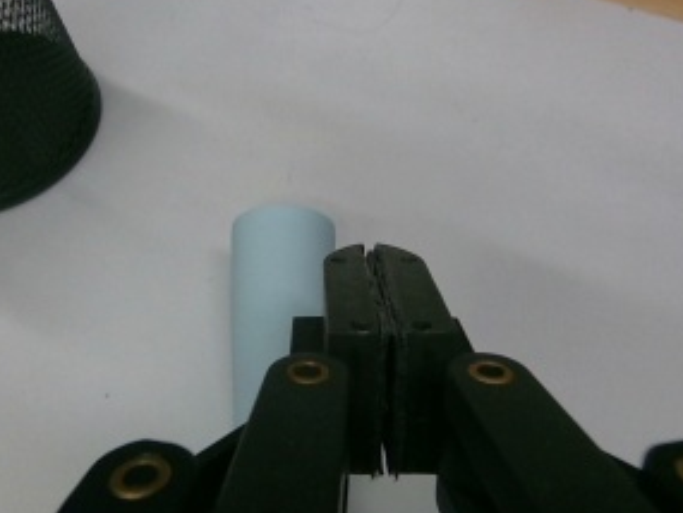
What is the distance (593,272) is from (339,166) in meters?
0.09

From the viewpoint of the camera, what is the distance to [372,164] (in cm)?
19.1

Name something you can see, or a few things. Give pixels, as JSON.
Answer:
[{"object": "blue handle", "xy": [279, 293]}]

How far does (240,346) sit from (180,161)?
7.8cm

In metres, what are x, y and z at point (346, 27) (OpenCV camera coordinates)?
(0.002, -0.097, 0.221)

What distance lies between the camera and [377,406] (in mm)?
80

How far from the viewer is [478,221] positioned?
0.600 feet

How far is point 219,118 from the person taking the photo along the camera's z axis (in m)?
0.20

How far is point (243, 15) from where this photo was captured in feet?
0.73

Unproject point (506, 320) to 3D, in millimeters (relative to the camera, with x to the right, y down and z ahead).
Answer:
(53, 20, 167)

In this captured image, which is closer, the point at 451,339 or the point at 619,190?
the point at 451,339

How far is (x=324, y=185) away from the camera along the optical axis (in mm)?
186

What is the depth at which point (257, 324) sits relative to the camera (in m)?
0.14

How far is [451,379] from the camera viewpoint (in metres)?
0.07

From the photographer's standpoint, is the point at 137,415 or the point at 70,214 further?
the point at 70,214

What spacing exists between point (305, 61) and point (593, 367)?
15.5cm

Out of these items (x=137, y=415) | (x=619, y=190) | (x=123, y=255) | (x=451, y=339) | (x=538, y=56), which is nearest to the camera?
(x=451, y=339)

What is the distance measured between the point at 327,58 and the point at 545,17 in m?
0.10
